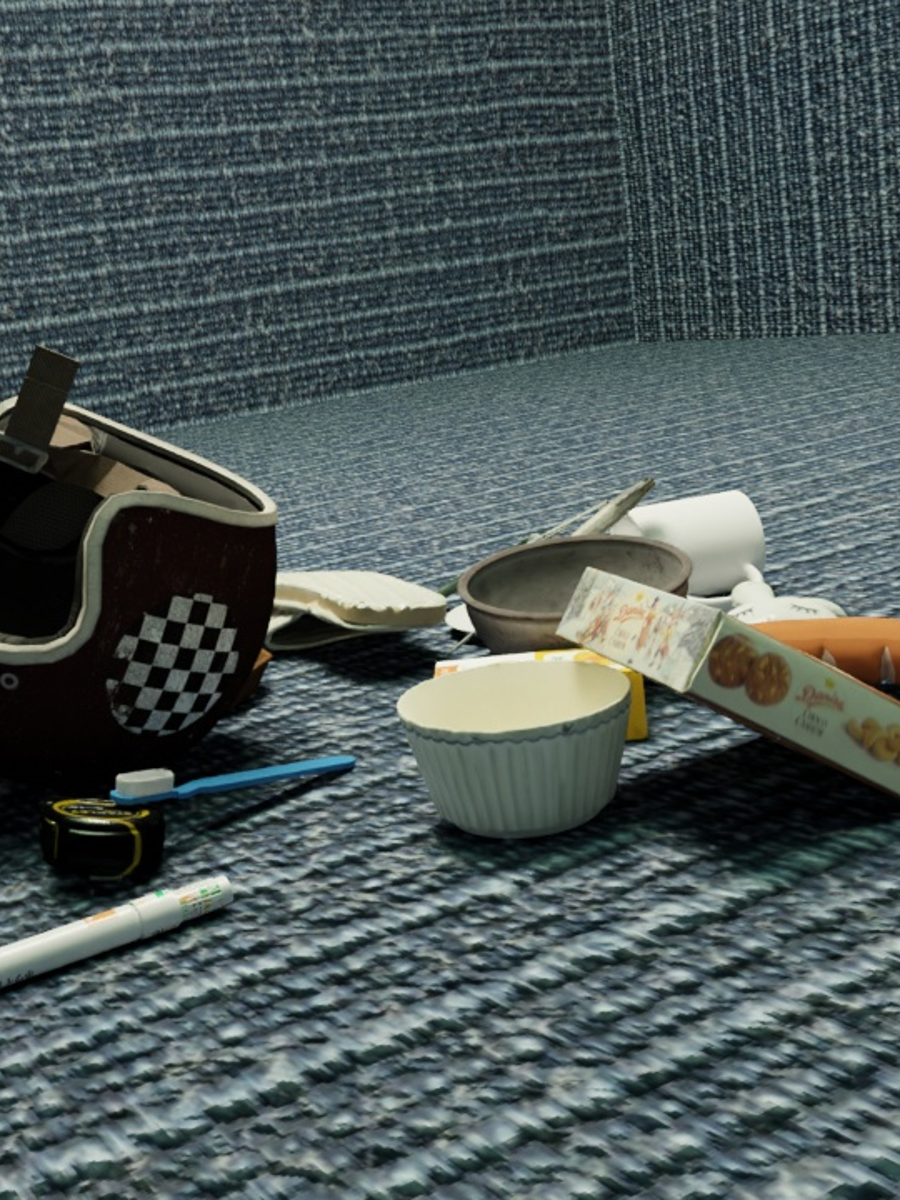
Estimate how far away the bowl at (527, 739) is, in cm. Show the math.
Edges: (396, 710), (629, 710)
Physical size parallel to the image plane ≈ 11.5 cm
Size in the image = 629 − 396 = 233 px
Focal length ≈ 1530 px
Distance from the camera = focal length × physical size / size in the image = 1530 × 11.5 / 233 = 75.5 cm
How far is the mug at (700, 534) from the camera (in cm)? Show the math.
Edges: (609, 530), (763, 530)
Physical size parallel to the image plane ≈ 11.3 cm
Size in the image = 763 − 609 = 154 px
Distance from the camera = focal length × physical size / size in the image = 1530 × 11.3 / 154 = 112.3 cm
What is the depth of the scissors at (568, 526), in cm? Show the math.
Edges: (450, 630), (647, 476)
Physical size parallel to the image plane ≈ 17.9 cm
Size in the image = √((647 − 450)² + (630 − 476)²) = 250 px
Distance from the camera = focal length × physical size / size in the image = 1530 × 17.9 / 250 = 109.5 cm
